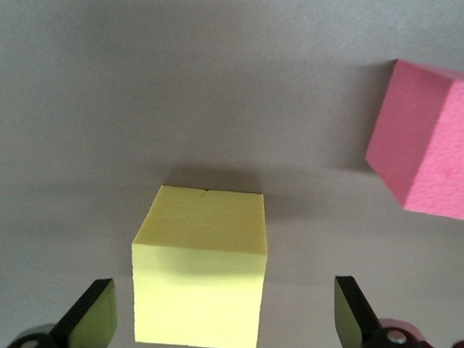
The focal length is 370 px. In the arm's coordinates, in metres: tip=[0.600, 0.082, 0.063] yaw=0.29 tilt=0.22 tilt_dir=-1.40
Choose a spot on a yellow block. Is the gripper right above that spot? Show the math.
Yellow block: pixel (200, 267)
Spot straight below the gripper: (227, 271)
Gap right in the picture ~ -0.013 m
Gap up in the picture ~ 0.003 m
Picture right, in the arm's axes = (cos(yaw), sin(yaw)) = (cos(0.29), sin(0.29)) = (0.958, 0.286)
Picture up, in the arm's axes = (-sin(yaw), cos(yaw)) = (-0.286, 0.958)
Move = gap right * picture right + gap up * picture up = -0.013 * (0.958, 0.286) + 0.003 * (-0.286, 0.958) = (-0.013, -0.001) m
Goal = tip + move = (0.600, 0.082) + (-0.013, -0.001) = (0.587, 0.081) m
Distance to move = sqrt((-0.013)**2 + (-0.001)**2) = 0.013 m
Lined up (within 0.02 m)? 0.013 < 0.02, so yes
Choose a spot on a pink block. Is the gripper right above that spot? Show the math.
Pink block: pixel (463, 145)
Spot straight below the gripper: (227, 271)
Gap right in the picture ~ 0.099 m
Gap up in the picture ~ 0.060 m
Picture right, in the arm's axes = (cos(yaw), sin(yaw)) = (cos(0.29), sin(0.29)) = (0.958, 0.286)
Picture up, in the arm's axes = (-sin(yaw), cos(yaw)) = (-0.286, 0.958)
Move = gap right * picture right + gap up * picture up = 0.099 * (0.958, 0.286) + 0.060 * (-0.286, 0.958) = (0.078, 0.086) m
Goal = tip + move = (0.600, 0.082) + (0.078, 0.086) = (0.678, 0.168) m
Distance to move = sqrt(0.078**2 + 0.086**2) = 0.116 m
Lined up (within 0.02 m)? 0.116 >= 0.02, so no
